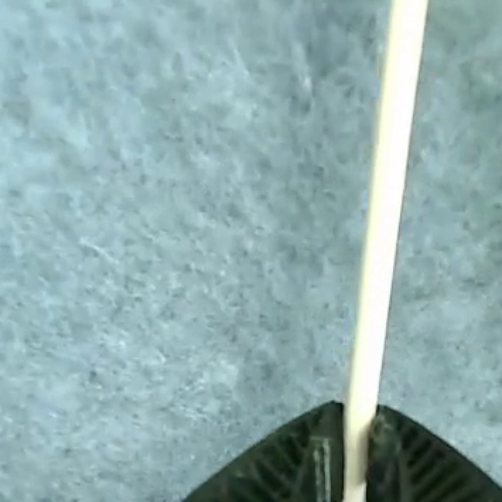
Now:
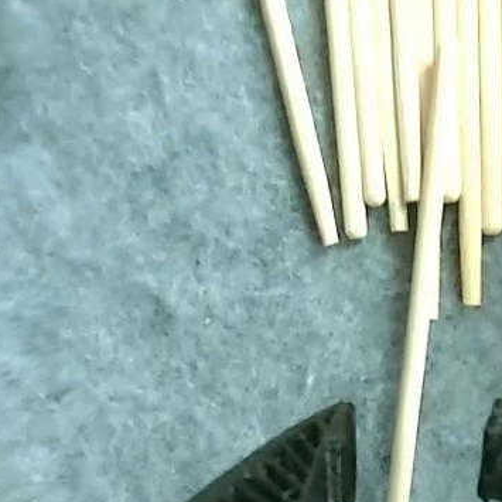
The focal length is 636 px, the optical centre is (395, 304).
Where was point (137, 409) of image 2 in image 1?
[82, 18]
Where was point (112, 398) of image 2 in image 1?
[48, 1]
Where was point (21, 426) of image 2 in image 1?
out of view
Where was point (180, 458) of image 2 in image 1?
[143, 88]
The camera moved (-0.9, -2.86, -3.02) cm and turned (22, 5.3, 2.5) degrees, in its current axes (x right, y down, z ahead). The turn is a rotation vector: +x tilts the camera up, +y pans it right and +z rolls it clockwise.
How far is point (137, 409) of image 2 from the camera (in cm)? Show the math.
Match in image 1: (82, 18)
Lens distortion: small
With the camera's turn undone = (82, 18) rotated by (-22, -5.3, -2.5) degrees = (30, 287)
Shift in y = 287 - 409 = -122 px
Pixels from centre = 287 - 304 = -17 px
Depth = (focal length * move down - pixels from centre * move ahead) / shift = (636 * (-2.86) - (-17) * (-3.02)) / (-122) = (-1818.96 - 51.34) / (-122) = -1870.3 / (-122) = 15.3 cm
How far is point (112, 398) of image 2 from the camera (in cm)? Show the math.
Match in image 1: (48, 1)
Lens distortion: small
With the camera's turn undone = (48, 1) rotated by (-22, -5.3, -2.5) degrees = (-2, 273)
Shift in y = 273 - 398 = -125 px
Pixels from centre = 273 - 304 = -31 px
Depth = (focal length * move down - pixels from centre * move ahead) / shift = (636 * (-2.86) - (-31) * (-3.02)) / (-125) = (-1818.96 - 93.62) / (-125) = -1912.58 / (-125) = 15.3 cm
